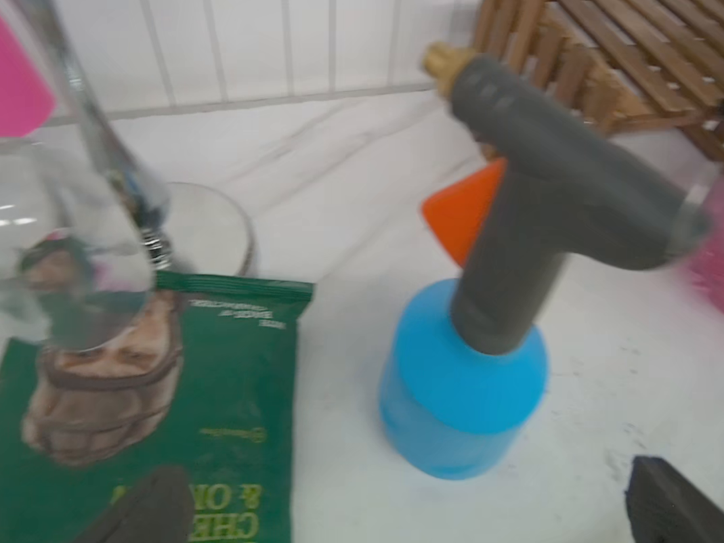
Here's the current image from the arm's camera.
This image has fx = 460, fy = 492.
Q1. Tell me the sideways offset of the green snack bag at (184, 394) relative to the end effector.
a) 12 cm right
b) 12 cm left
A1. b

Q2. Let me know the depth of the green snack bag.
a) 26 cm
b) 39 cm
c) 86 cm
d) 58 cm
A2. a

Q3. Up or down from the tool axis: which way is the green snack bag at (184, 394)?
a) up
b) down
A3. b

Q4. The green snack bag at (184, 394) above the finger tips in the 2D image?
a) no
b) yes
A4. b

